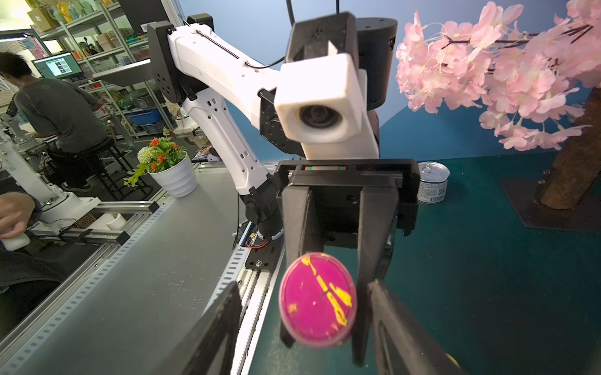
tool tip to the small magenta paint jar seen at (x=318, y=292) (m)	0.01
